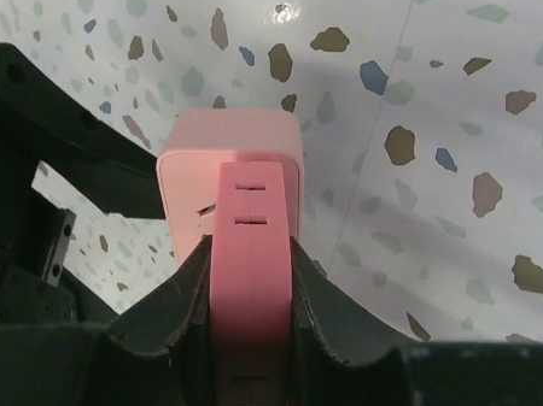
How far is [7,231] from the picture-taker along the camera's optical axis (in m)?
0.173

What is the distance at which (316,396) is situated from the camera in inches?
2.19

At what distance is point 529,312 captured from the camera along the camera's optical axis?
0.697ft

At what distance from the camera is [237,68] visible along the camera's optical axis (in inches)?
9.85

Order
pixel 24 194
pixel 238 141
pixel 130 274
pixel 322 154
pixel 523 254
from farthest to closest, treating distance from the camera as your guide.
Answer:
pixel 130 274 → pixel 322 154 → pixel 523 254 → pixel 24 194 → pixel 238 141

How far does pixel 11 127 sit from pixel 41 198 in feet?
0.174

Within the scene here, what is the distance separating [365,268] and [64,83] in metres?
0.267

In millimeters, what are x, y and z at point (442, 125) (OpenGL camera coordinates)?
(71, 32, -198)

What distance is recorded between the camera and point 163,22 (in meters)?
0.267

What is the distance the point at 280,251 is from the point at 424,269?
0.148m

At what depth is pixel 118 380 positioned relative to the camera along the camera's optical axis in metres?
0.046

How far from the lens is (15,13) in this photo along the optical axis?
35.9cm

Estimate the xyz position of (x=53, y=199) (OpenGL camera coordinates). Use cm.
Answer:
(-21.7, 0.4, -46.4)

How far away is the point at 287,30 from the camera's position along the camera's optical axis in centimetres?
22.1

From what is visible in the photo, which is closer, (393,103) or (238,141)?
(238,141)

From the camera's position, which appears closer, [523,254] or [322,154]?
[523,254]

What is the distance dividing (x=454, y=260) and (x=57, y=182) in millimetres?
365
